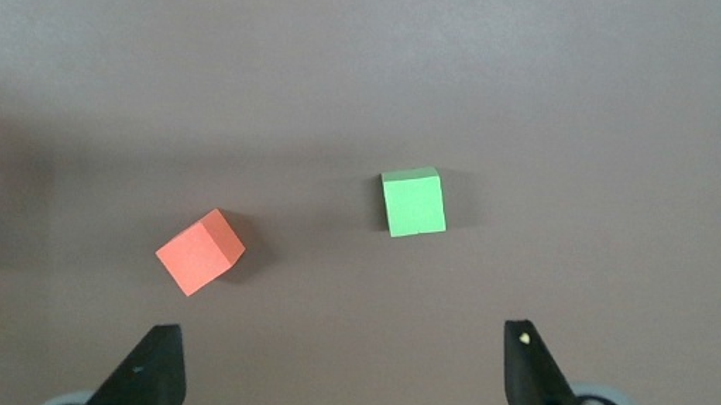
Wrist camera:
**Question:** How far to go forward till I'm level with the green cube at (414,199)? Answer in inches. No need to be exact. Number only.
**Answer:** 16

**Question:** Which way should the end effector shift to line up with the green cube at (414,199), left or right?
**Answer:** right

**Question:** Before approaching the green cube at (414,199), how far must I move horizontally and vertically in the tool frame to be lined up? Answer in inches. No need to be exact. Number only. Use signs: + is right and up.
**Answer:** 2, -2

